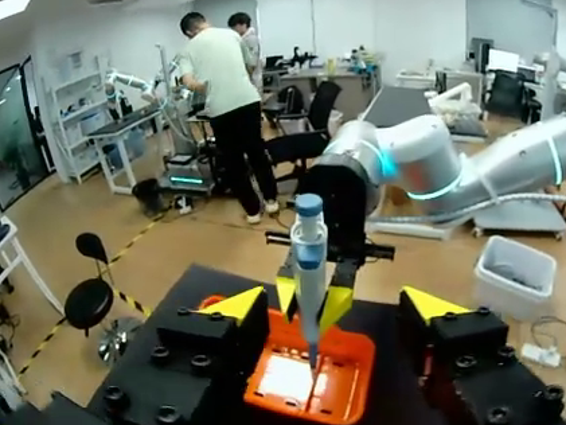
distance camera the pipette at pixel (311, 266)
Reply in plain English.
Looks like 0.19 m.
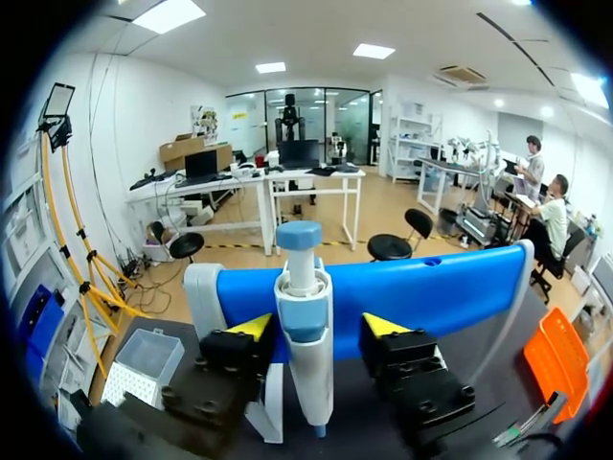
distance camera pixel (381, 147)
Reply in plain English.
Looks like 4.22 m.
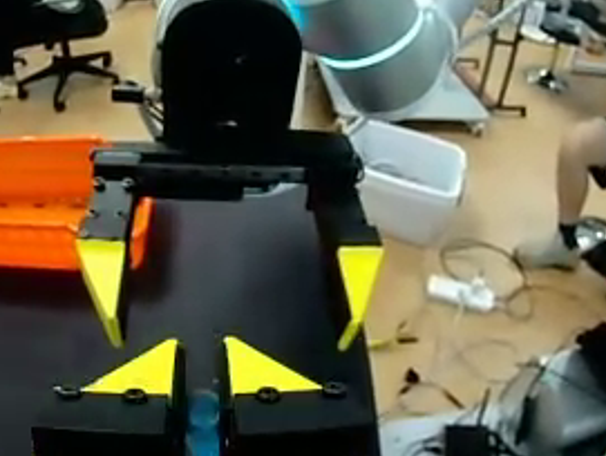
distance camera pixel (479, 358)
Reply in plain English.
Looks like 1.35 m.
